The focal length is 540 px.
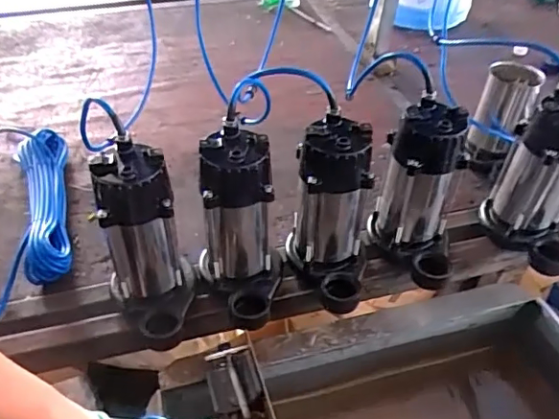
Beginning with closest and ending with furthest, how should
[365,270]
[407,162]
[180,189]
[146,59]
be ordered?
[407,162] → [365,270] → [180,189] → [146,59]

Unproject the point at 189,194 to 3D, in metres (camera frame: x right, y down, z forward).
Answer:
(-0.155, -0.025, 0.923)

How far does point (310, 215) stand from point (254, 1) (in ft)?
3.173

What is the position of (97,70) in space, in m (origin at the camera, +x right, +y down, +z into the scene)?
(-0.416, -0.315, 1.239)

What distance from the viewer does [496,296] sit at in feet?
2.516

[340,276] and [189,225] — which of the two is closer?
[340,276]

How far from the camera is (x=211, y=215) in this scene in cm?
69.3

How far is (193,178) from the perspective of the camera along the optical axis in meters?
0.953

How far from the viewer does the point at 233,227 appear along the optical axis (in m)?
0.792

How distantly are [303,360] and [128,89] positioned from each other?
2.495 ft

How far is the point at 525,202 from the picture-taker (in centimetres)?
81.7

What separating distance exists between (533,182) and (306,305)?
14.56 inches

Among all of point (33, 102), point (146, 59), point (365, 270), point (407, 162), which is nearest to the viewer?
point (407, 162)

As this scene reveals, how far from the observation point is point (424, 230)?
82.0 centimetres

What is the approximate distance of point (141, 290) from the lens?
0.724 metres

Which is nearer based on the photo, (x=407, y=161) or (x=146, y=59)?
(x=407, y=161)

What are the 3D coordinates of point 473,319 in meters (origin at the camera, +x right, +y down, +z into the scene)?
(0.274, 0.157, 0.767)

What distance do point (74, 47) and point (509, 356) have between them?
3.840ft

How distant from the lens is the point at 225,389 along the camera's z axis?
2.145ft

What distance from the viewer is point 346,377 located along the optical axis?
29.87 inches

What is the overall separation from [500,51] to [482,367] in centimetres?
78.8

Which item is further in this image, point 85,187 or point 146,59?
point 146,59

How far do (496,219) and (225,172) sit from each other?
18.53 inches
